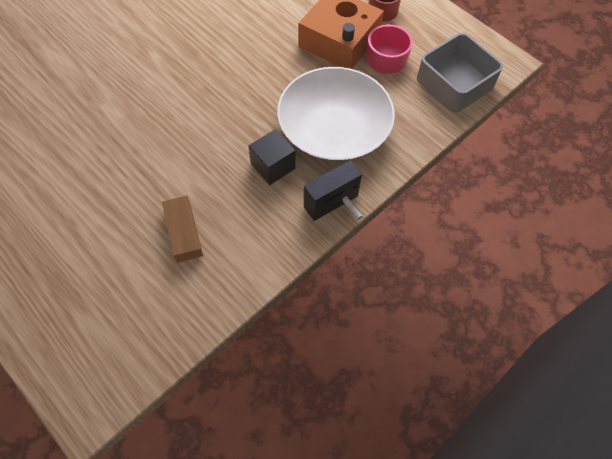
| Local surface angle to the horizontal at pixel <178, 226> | 0 deg |
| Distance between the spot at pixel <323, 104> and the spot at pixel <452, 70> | 24.1 cm |
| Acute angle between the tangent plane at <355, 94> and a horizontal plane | 35 deg |
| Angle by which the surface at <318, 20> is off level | 0 deg |
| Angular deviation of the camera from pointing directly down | 27 deg |
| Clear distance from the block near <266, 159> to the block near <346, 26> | 20.4 cm |
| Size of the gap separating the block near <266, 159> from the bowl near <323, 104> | 0.9 cm |
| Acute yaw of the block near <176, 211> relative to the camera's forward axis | 19 deg |
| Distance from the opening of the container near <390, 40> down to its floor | 3.9 cm |
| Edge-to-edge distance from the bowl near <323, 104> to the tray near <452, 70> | 8.4 cm |
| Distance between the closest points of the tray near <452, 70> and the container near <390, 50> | 2.7 cm |
